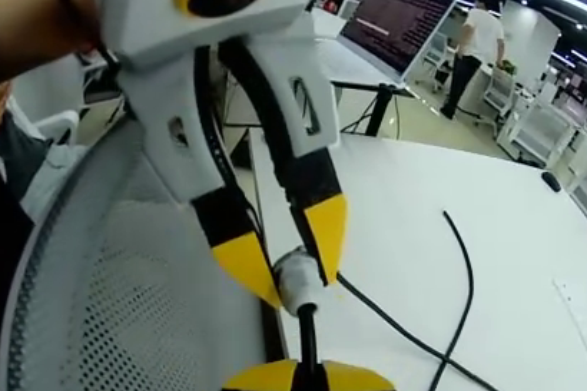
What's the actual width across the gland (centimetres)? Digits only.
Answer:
2.0
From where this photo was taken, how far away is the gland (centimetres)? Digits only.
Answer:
14.1
